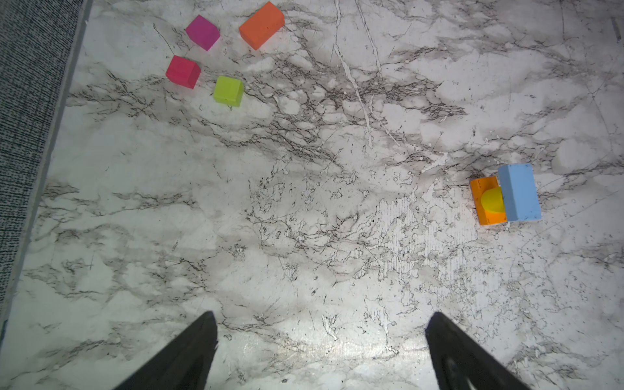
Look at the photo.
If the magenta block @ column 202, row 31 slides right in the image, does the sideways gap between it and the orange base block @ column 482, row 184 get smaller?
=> yes
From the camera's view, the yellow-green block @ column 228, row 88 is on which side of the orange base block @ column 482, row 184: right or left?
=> left
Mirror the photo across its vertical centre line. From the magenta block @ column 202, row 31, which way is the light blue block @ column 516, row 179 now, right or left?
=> left
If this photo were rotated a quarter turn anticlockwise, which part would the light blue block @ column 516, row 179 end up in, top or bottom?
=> top
